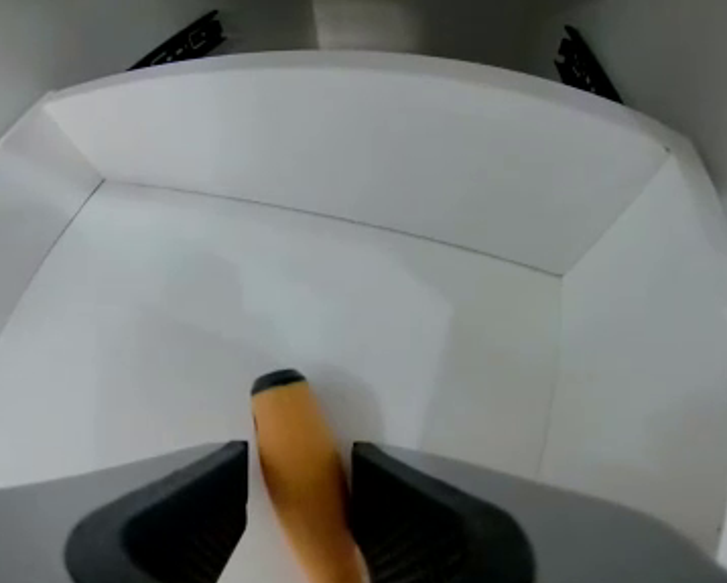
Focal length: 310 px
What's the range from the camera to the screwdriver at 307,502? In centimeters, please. 10 centimeters
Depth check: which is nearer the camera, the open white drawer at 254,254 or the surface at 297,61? the surface at 297,61
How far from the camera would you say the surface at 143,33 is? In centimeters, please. 19 centimeters
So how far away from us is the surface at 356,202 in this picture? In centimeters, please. 14 centimeters
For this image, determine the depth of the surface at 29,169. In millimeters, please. 125 millimeters
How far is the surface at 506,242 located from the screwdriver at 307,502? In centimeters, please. 13 centimeters
